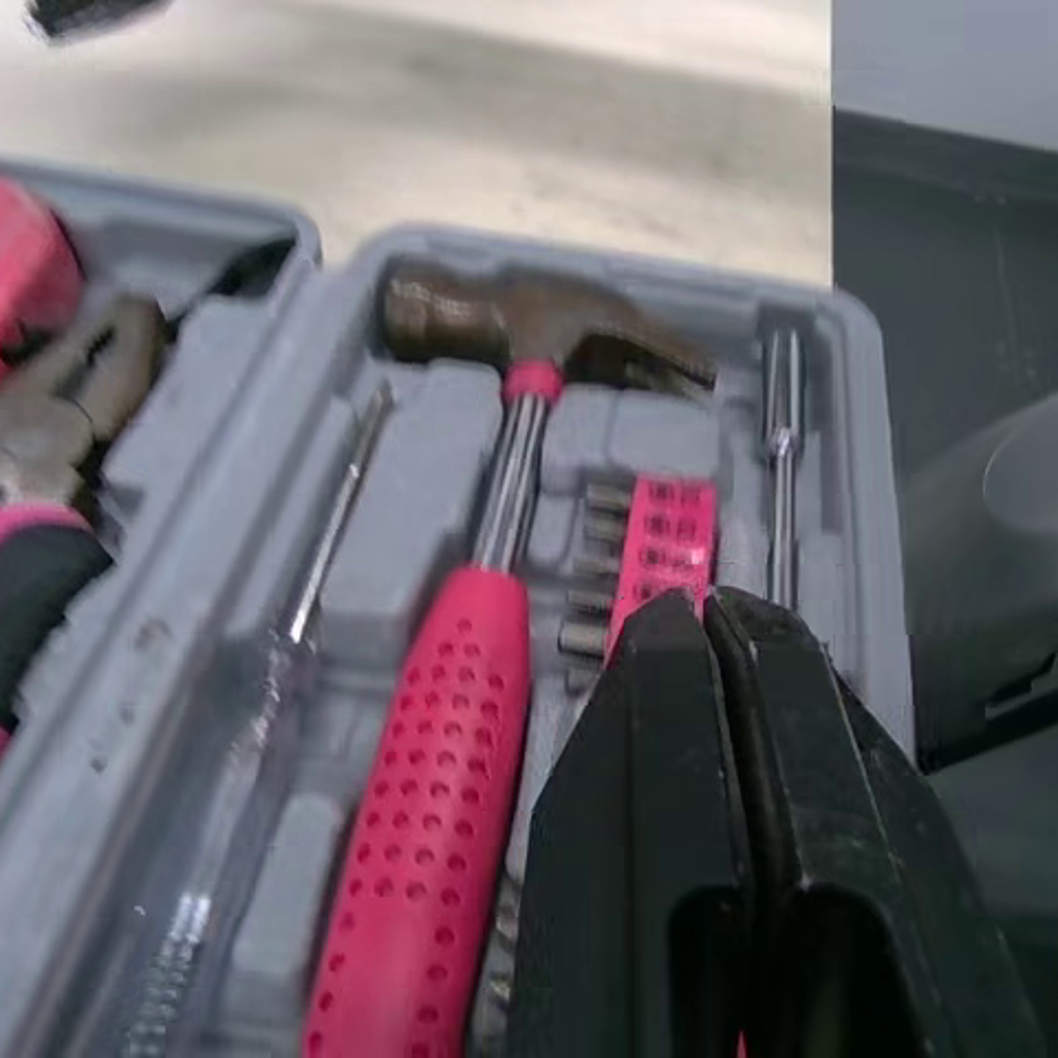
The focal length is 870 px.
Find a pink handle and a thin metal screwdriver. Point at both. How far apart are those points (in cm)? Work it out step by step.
Pink handle: at (395, 979), depth ≈ 10.6 cm
Thin metal screwdriver: at (195, 942), depth ≈ 11.2 cm
Offset in the image plane ≈ 2.8 cm
Depth offset = 11.2 - 10.6 = 0.6 cm
Distance = √(offset in the image plane² + depth offset²) = √(2.8² + 0.6²) = 2.9 cm
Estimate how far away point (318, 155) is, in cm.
23.9
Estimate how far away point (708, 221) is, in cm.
24.3
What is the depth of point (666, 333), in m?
0.184
